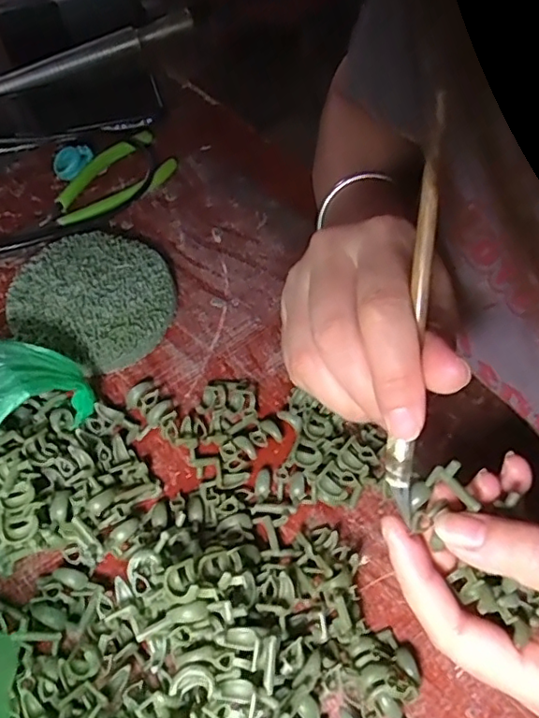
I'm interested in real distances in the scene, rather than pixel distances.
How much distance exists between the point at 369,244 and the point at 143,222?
0.255 metres

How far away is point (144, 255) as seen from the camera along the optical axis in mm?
386

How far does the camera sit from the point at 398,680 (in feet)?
0.810

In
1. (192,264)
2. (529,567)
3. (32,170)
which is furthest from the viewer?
(32,170)

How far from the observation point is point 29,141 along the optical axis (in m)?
0.470

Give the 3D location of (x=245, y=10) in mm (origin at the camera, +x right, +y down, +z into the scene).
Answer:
(-67, -981, 1621)

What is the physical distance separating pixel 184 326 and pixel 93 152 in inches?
7.27

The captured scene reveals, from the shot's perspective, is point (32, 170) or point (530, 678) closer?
point (530, 678)

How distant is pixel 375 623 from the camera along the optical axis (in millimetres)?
283

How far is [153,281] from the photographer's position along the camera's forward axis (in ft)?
1.225

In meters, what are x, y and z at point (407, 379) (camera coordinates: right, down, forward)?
(0.048, 0.007, 0.201)

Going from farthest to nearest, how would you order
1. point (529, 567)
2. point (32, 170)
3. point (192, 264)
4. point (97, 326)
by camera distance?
1. point (32, 170)
2. point (192, 264)
3. point (97, 326)
4. point (529, 567)

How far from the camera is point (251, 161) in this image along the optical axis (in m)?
0.475

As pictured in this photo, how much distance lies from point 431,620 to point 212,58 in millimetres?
1715

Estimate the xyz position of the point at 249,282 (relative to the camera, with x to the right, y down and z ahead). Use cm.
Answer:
(-1.4, -5.3, 40.1)

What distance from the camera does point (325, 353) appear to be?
0.219m

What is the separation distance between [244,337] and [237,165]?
0.173 metres

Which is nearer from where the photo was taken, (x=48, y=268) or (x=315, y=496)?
(x=315, y=496)

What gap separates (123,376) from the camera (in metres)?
0.360

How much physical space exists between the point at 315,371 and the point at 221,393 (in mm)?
126

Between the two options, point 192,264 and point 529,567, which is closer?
point 529,567

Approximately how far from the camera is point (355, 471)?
0.305m
